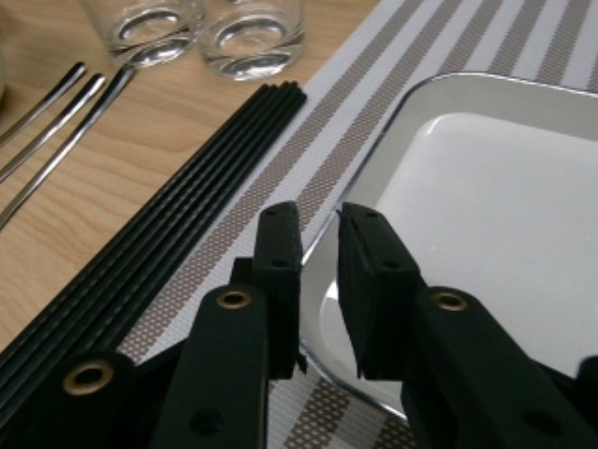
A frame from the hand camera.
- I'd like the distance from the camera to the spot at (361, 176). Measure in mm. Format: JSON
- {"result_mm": 154}
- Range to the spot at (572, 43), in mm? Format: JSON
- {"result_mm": 219}
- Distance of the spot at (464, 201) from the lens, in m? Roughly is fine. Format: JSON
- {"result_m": 0.16}
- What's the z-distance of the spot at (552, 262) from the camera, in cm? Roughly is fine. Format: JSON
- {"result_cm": 14}
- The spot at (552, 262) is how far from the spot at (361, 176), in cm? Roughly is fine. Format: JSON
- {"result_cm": 7}
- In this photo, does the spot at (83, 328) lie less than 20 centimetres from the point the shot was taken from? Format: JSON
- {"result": true}
